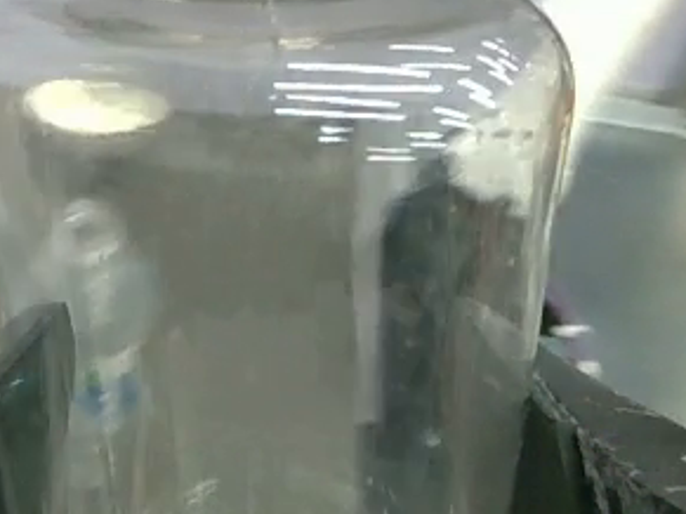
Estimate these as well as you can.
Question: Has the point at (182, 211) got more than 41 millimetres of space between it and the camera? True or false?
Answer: true

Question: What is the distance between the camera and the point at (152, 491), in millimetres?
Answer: roughly 89 millimetres

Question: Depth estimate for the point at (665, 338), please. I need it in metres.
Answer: roughly 0.665 metres

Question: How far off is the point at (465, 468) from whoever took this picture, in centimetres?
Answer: roughly 9.5 centimetres

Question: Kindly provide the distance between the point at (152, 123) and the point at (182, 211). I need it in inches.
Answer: roughly 0.3 inches

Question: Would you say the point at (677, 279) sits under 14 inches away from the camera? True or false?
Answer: false

